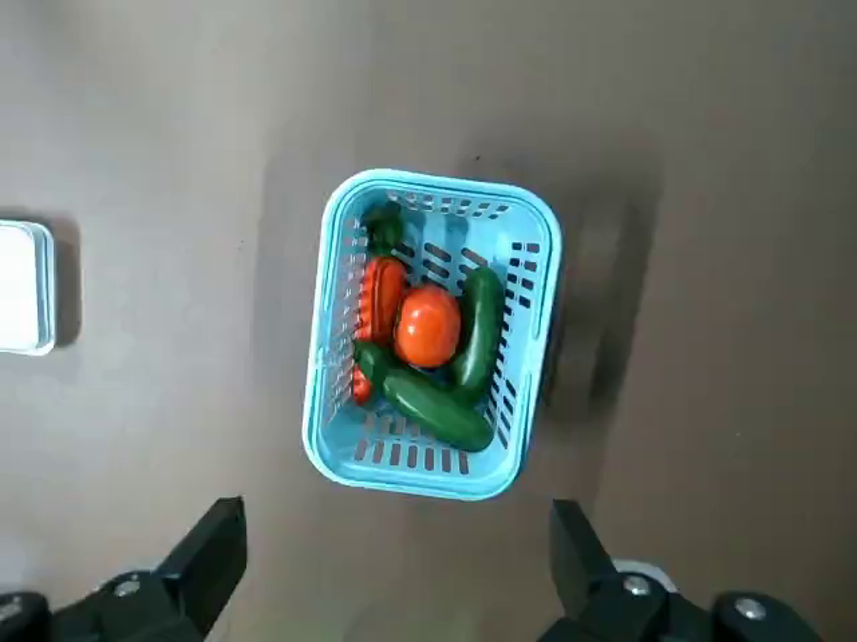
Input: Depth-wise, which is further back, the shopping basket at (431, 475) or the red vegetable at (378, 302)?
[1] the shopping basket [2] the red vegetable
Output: [2]
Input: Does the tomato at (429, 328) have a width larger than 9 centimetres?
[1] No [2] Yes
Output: [1]
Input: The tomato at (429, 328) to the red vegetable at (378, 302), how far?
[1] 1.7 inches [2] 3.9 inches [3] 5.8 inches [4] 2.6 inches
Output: [4]
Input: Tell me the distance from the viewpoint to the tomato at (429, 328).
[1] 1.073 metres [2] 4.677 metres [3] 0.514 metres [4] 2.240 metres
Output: [3]
